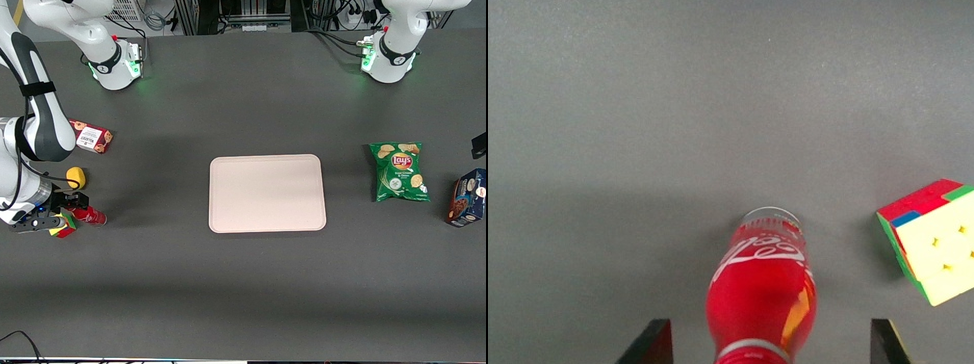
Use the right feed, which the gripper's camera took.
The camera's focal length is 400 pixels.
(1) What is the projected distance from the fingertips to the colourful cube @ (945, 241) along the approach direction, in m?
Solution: 0.089
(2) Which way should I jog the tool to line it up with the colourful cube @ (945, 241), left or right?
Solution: right
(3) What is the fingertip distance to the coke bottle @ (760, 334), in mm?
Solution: 14
